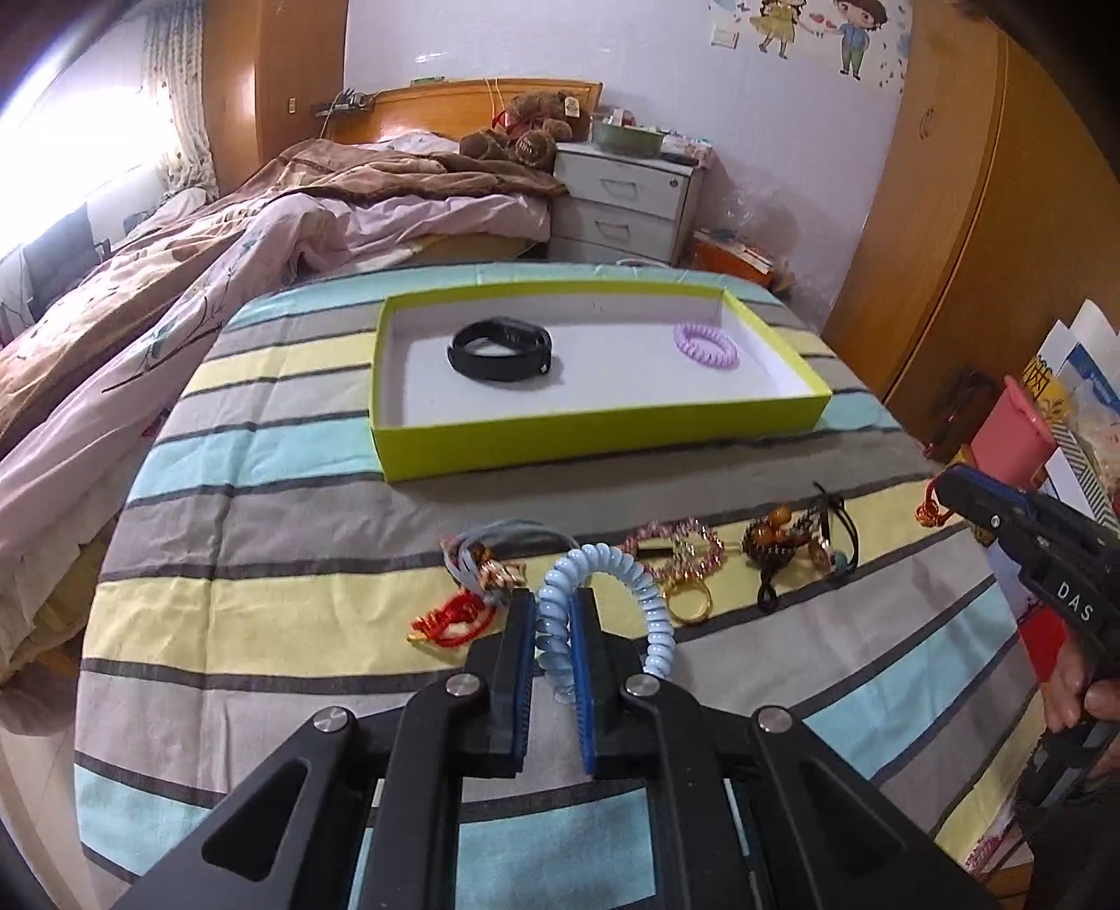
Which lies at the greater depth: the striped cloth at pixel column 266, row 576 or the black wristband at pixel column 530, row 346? The black wristband is the more distant one.
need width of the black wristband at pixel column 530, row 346 It measures about 6.4 cm.
